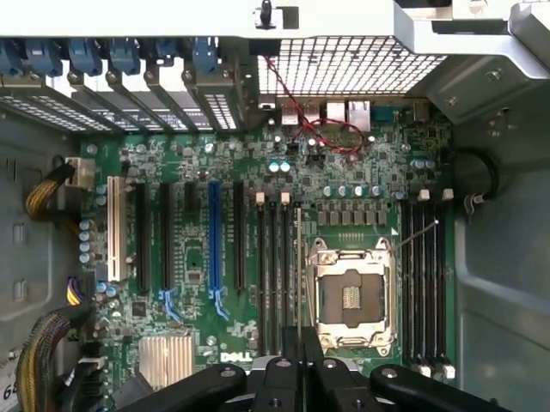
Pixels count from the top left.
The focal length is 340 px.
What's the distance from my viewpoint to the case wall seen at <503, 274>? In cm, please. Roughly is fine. Approximately 24 centimeters.
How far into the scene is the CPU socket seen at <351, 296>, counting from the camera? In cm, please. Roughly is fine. Approximately 29 centimeters.
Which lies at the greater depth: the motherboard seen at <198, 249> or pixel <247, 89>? The motherboard seen at <198, 249>.
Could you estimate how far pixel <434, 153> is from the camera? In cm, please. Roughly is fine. Approximately 30 centimeters.
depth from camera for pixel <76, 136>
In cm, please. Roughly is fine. Approximately 28 centimeters.
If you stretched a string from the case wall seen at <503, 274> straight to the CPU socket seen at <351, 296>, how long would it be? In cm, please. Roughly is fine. Approximately 11 centimeters.
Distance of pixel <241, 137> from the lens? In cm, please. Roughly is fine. Approximately 29 centimeters.
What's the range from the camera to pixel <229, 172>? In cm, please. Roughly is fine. Approximately 29 centimeters.
